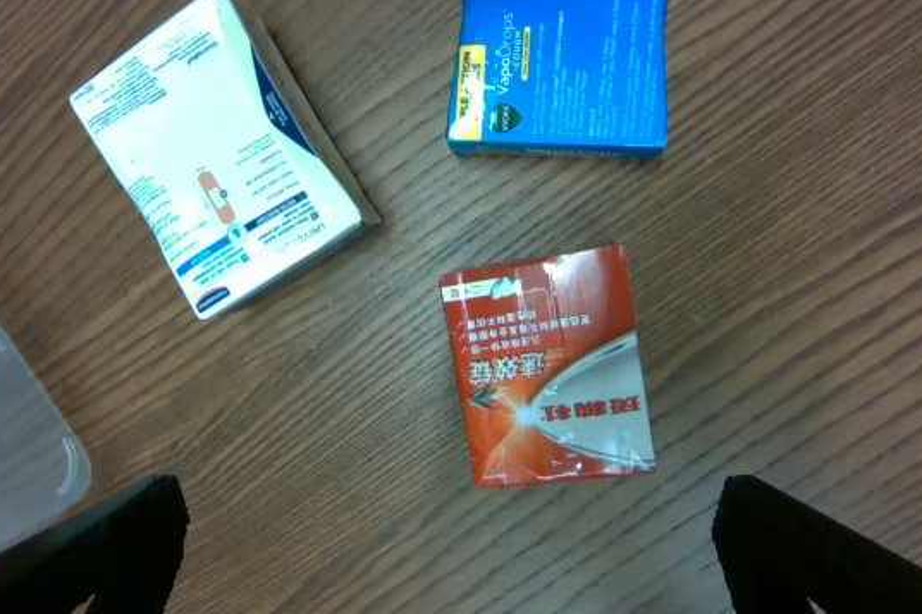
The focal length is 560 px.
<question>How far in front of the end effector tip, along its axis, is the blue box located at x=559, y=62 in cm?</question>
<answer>around 15.1 cm</answer>
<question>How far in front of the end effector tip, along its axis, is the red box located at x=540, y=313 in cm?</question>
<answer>around 12.1 cm</answer>
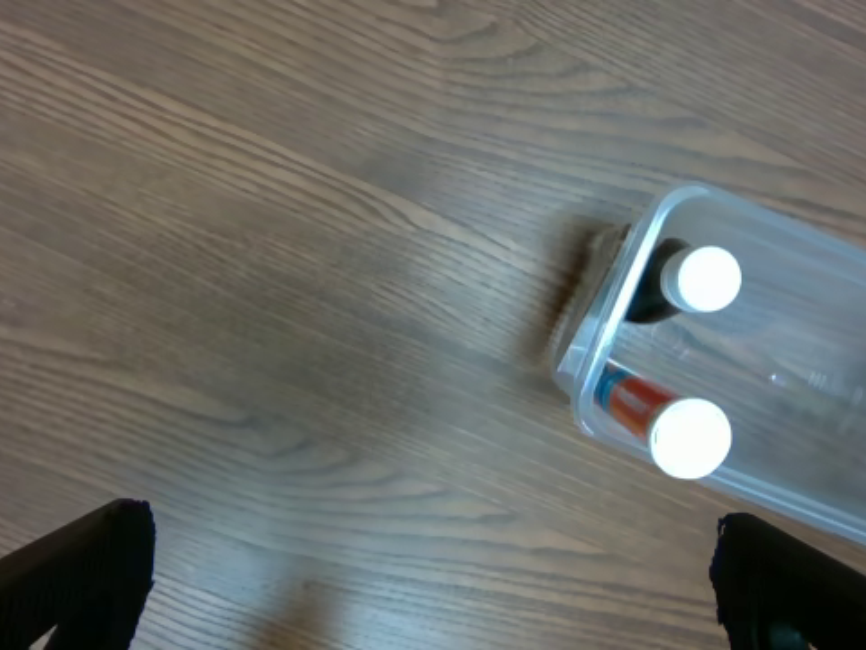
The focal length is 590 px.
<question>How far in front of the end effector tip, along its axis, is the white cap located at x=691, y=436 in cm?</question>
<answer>around 12.6 cm</answer>
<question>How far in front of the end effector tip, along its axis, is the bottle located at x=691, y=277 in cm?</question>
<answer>around 17.3 cm</answer>
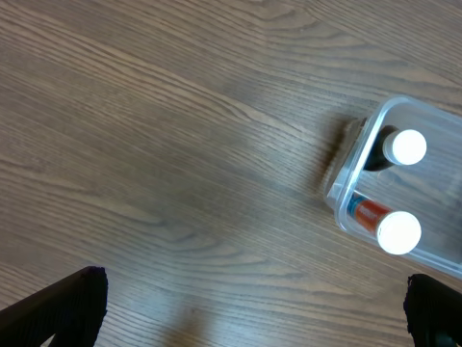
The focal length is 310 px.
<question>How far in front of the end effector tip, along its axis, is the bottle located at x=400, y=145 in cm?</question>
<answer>around 17.2 cm</answer>
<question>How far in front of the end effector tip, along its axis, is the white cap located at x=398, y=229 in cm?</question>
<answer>around 12.5 cm</answer>
